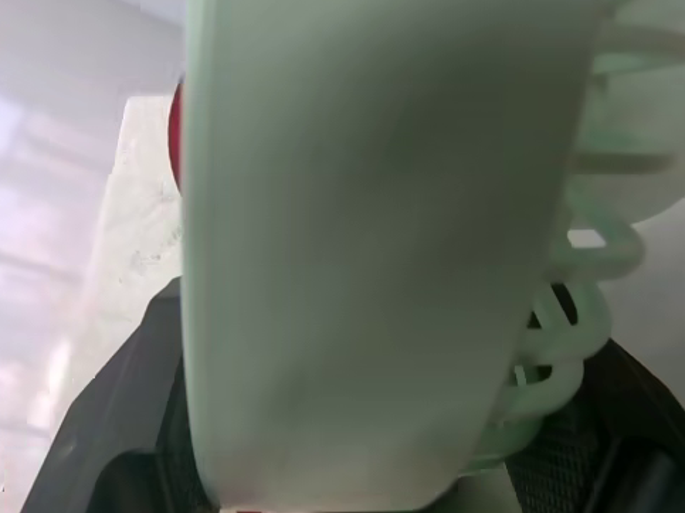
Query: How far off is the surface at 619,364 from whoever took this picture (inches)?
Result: 2.8 inches
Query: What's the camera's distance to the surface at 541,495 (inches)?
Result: 2.8 inches
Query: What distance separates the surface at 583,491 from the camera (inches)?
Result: 2.6 inches
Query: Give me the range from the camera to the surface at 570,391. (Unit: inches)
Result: 2.5 inches
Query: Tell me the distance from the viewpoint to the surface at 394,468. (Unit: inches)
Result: 2.4 inches
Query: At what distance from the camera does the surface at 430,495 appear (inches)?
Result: 2.6 inches
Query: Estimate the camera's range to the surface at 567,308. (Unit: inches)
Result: 2.8 inches
